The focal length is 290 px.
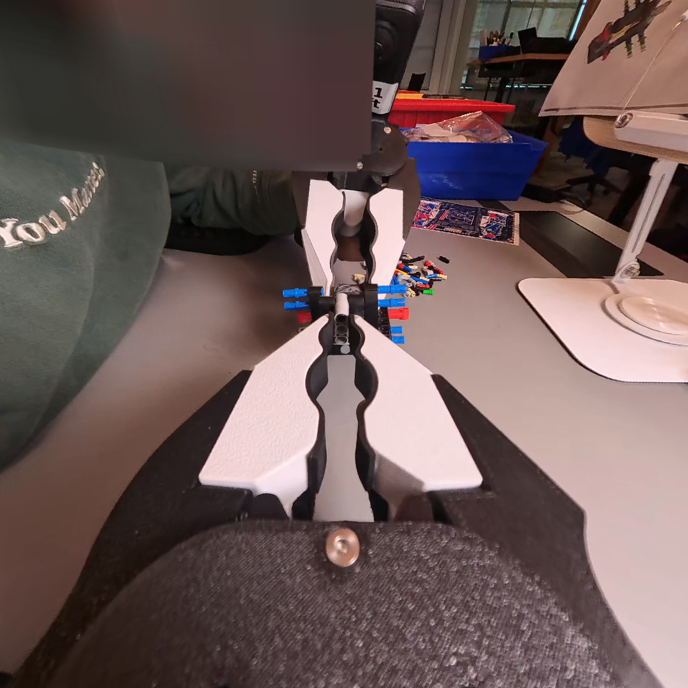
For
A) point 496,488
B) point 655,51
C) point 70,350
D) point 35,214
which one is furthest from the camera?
point 655,51

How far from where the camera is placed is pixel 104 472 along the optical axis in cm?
18.3

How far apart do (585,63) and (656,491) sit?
43.1cm

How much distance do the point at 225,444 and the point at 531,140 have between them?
77.8 centimetres

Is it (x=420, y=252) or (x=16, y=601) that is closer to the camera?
(x=16, y=601)

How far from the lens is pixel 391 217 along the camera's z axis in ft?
0.67

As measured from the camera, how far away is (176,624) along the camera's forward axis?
0.135 ft

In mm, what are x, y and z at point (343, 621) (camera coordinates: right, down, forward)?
(0, 40, 41)

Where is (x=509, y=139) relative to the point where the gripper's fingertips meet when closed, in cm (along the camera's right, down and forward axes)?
(32.7, -39.1, 42.0)

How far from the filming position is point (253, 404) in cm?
8.3

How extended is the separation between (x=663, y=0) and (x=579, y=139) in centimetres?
339.5

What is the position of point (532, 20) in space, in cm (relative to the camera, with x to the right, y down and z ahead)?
(311.9, -535.1, 478.1)

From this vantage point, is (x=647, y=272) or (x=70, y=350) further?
(x=647, y=272)

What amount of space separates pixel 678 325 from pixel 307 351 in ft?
1.27

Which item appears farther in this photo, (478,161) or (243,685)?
(478,161)

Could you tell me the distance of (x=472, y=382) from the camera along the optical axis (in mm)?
243

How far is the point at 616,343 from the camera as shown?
0.28 m

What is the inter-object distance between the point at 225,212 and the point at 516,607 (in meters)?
0.44

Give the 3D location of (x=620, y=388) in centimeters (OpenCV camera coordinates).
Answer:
(22.9, 3.7, 24.0)

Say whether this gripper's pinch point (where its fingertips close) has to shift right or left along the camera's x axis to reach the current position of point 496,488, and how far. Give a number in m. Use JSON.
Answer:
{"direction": "right", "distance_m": 0.033}

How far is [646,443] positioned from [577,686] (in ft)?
0.82

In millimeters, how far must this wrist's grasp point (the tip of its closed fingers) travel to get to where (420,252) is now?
319

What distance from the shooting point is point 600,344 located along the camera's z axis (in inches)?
10.82

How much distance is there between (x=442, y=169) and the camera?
56.8cm

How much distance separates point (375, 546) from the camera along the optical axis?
50 mm

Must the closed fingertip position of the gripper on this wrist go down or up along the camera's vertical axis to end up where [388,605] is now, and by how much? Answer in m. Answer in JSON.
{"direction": "down", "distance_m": 0.053}

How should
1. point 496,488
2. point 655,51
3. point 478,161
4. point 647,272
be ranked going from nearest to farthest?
1. point 496,488
2. point 655,51
3. point 647,272
4. point 478,161
